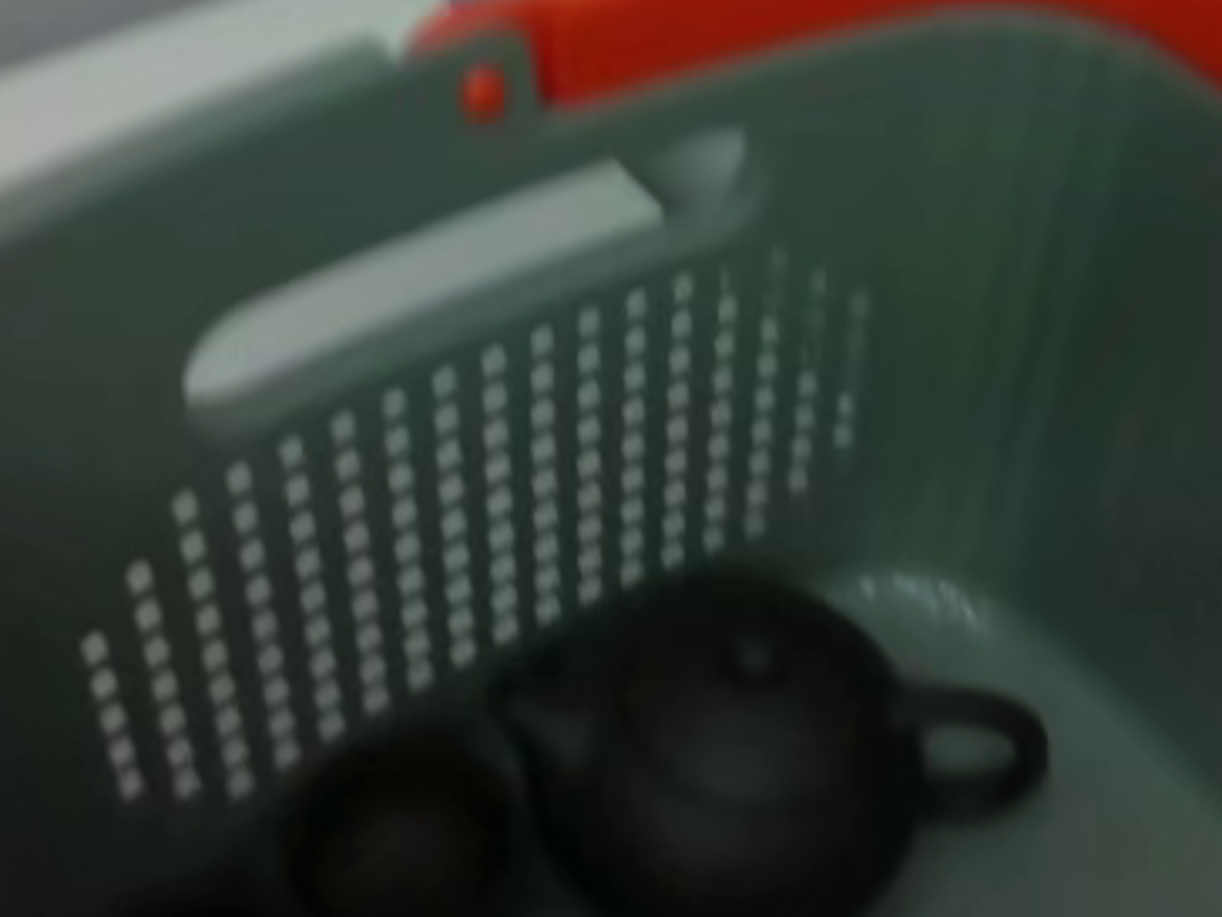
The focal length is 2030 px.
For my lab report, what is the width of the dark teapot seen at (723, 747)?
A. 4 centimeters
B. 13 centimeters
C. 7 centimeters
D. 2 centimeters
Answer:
C
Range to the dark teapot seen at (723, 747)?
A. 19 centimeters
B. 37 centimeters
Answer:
B
